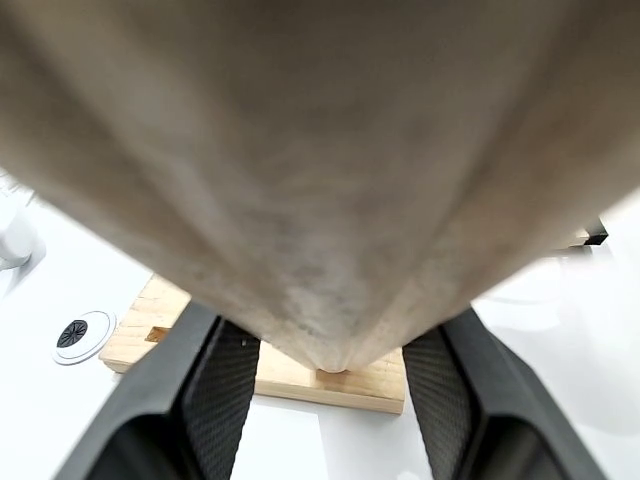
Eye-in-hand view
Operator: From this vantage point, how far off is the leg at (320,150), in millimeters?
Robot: 33 millimeters
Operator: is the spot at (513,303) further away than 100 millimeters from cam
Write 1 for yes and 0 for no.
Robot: 1
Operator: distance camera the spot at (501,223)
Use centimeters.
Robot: 4.1 centimeters
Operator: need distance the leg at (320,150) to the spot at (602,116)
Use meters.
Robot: 0.029 meters
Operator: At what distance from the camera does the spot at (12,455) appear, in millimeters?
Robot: 202 millimeters
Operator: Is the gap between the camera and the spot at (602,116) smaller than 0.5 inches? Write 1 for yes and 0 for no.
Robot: 0
